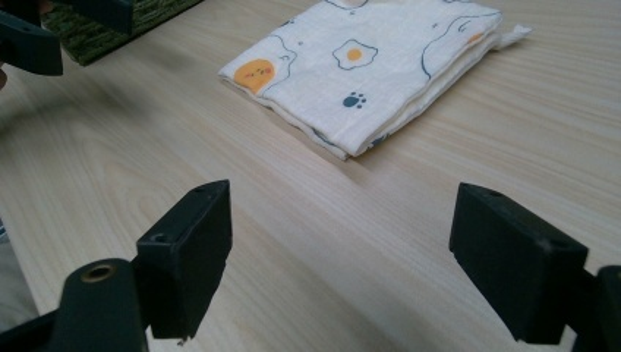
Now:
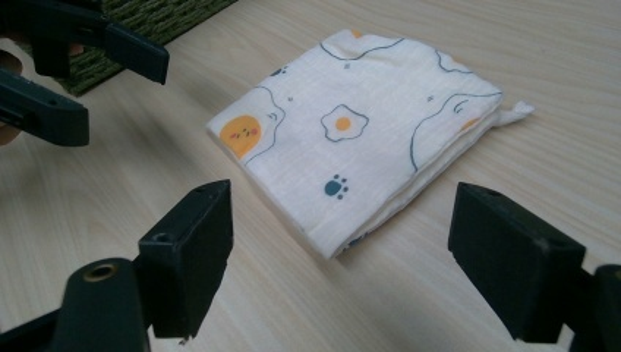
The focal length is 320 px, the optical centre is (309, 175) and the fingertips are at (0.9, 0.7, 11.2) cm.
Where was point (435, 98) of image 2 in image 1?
[439, 24]
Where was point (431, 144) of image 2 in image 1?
[441, 56]
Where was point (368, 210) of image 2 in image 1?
[388, 111]
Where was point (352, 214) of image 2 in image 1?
[373, 116]
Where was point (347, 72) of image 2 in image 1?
[353, 17]
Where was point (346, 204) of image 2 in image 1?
[366, 111]
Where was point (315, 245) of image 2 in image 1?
[340, 143]
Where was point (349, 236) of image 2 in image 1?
[372, 133]
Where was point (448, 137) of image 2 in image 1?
[457, 48]
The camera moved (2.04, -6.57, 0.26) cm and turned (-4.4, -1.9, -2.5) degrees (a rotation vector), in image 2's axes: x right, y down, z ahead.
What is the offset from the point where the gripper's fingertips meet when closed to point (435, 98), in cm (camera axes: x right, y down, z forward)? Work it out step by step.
Match in image 1: (439, 24)
Lens distortion: small
Corrected for the turn = (439, 24) rotated by (4.4, 1.9, 2.5) degrees = (465, -3)
Parallax in y = -3 - 98 = -101 px
Pixels from centre = -3 - 175 = -178 px
Depth = (focal length × move down - pixels from centre × move ahead) / parallax = (320 × (-6.57) - (-178) × 0.26) / (-101) = (-2102.4 - (-46.28)) / (-101) = -2056.12 / (-101) = 20.4 cm
Right of the camera = (x - centre x) × depth / focal length = (435 - 309) × 20.4 / 320 = 8.0 cm
Down from the camera = (y - centre y) × depth / focal length = (98 - 175) × 20.4 / 320 = -4.9 cm
From the fingertips = (right, down, depth) - fingertips = (8.0, -4.9, 20.4) - (0.9, 0.7, 11.2) = (7.1, -5.6, 9.2) cm
Between the fingers? no
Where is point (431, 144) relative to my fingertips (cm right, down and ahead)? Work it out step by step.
Match in image 1: (441, 56)
Lens distortion: small
Corrected for the turn = (441, 56) rotated by (4.4, 1.9, 2.5) degrees = (464, 32)
Parallax in y = 32 - 144 = -112 px
Pixels from centre = 32 - 175 = -143 px
Depth = (focal length × move down - pixels from centre × move ahead) / parallax = (320 × (-6.57) - (-143) × 0.26) / (-112) = (-2102.4 - (-37.18)) / (-112) = -2065.22 / (-112) = 18.4 cm
Right of the camera = (x - centre x) × depth / focal length = (431 - 309) × 18.4 / 320 = 7.0 cm
Down from the camera = (y - centre y) × depth / focal length = (144 - 175) × 18.4 / 320 = -1.8 cm
From the fingertips = (right, down, depth) - fingertips = (7.0, -1.8, 18.4) - (0.9, 0.7, 11.2) = (6.1, -2.5, 7.2) cm
Between the fingers? no
